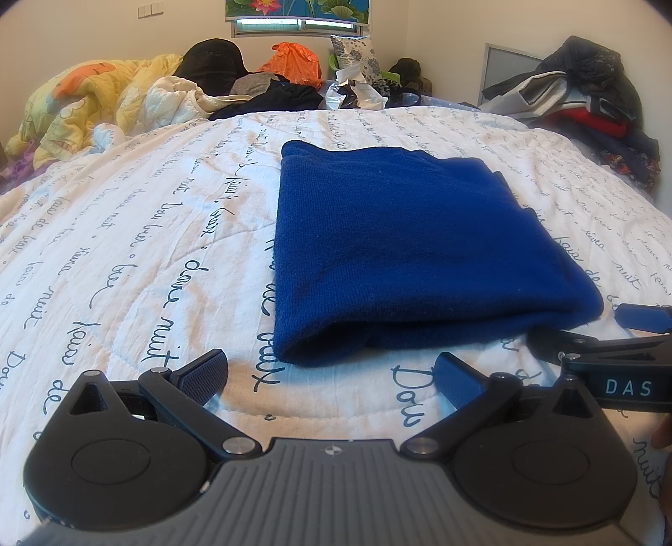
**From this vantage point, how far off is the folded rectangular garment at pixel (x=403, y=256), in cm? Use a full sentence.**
Measured from the camera, the folded rectangular garment at pixel (x=403, y=256) is 17.3cm away.

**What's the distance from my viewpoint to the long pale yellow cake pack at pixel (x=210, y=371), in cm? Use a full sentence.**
I can't spot any long pale yellow cake pack.

